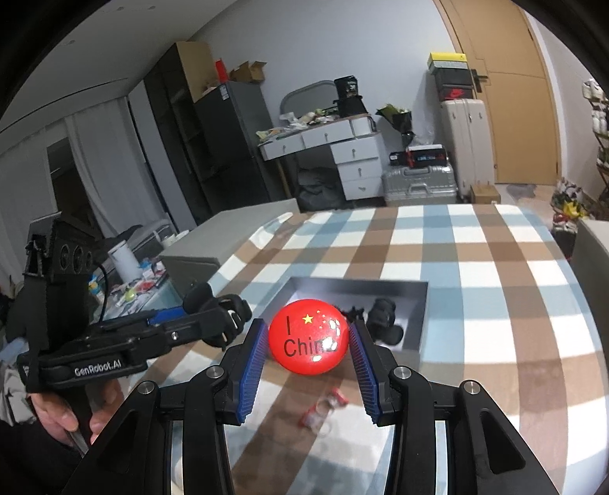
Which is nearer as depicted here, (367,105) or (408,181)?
(408,181)

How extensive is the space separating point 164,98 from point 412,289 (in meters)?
3.099

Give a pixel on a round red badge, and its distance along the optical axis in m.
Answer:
[309,342], 0.114 m

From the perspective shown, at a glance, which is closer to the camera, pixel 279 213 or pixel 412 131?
pixel 279 213

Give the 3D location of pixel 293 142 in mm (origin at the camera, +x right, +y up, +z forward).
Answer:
(-92, 835, 1776)

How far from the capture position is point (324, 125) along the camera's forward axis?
1.594m

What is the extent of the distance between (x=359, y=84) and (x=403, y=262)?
1.968 meters

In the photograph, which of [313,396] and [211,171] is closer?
[313,396]

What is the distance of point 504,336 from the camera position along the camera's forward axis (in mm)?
186

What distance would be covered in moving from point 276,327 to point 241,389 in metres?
0.054

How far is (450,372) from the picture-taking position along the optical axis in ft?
0.607

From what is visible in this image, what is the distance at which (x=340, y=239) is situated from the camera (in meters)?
0.519

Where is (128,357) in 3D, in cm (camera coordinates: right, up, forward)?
(-9.2, -5.5, 9.0)

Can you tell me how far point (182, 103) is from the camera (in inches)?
79.73

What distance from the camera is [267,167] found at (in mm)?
2081

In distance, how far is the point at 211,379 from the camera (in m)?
0.069

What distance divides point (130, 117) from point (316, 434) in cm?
375.8

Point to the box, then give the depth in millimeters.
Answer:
(358, 283), 274 millimeters

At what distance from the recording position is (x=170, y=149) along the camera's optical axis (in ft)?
7.916
